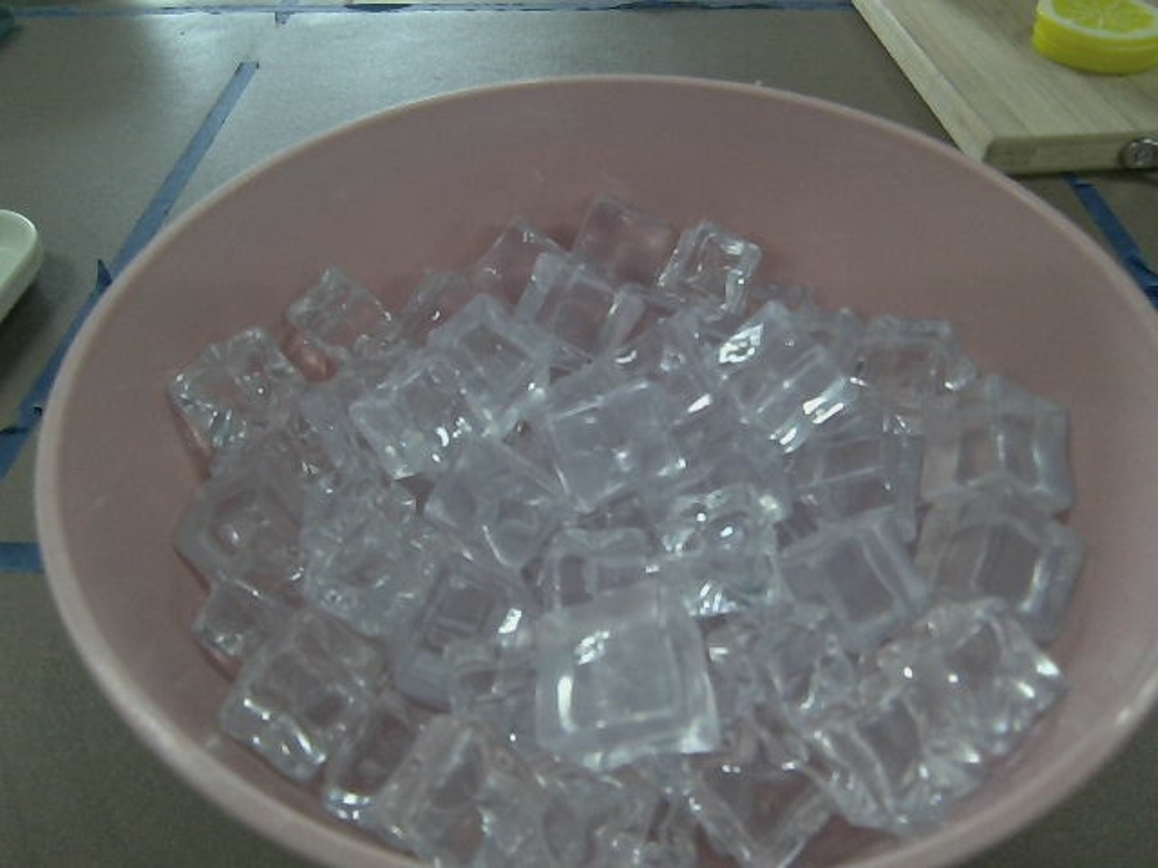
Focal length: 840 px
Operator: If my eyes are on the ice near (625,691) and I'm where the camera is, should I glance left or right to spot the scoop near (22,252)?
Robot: left
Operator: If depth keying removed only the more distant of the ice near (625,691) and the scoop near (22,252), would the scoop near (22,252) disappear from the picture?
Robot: yes
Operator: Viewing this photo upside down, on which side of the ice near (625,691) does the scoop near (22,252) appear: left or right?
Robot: right
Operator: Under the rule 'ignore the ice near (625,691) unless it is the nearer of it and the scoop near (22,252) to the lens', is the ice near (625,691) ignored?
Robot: no
